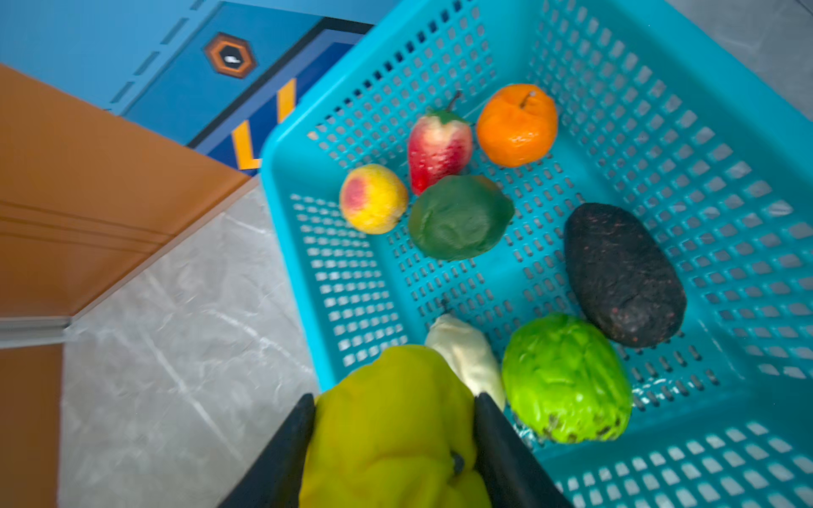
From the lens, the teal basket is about 153 mm away.
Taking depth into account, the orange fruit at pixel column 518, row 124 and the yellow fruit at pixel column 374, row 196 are 129 mm apart.
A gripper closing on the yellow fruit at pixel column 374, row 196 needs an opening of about 60 mm.
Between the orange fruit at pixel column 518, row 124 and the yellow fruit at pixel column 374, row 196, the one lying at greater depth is the yellow fruit.
